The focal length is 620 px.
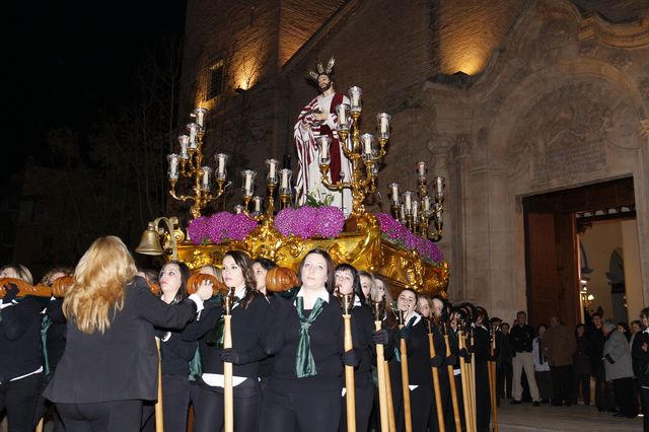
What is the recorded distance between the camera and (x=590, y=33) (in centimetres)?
1352

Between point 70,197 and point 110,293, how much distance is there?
20.4 meters

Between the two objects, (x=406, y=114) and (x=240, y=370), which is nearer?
(x=240, y=370)

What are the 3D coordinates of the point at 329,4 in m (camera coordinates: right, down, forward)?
(0.19, -8.83, 25.77)

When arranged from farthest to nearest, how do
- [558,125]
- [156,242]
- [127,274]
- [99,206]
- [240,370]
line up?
[99,206], [558,125], [156,242], [240,370], [127,274]

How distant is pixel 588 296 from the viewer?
2459 centimetres

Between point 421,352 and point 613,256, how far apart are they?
72.0 feet

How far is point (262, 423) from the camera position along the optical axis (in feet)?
14.5

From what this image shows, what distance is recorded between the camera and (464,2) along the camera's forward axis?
17.6 m

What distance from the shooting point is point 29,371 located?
543cm

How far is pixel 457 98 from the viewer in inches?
628

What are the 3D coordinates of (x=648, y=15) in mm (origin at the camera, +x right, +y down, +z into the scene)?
(6522, -4032, 12422)

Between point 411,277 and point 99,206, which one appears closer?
point 411,277

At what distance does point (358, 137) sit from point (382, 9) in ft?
43.0

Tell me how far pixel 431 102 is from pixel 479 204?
9.56 feet

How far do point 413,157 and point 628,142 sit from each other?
17.6 feet

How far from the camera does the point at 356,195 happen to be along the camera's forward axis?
327 inches

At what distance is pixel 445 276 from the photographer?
11648mm

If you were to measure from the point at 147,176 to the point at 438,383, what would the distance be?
1398 cm

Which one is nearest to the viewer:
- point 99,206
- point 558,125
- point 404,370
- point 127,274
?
point 127,274

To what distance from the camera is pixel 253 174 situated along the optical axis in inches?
357

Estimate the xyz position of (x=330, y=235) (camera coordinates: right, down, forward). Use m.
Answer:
(0.07, 0.26, 7.97)
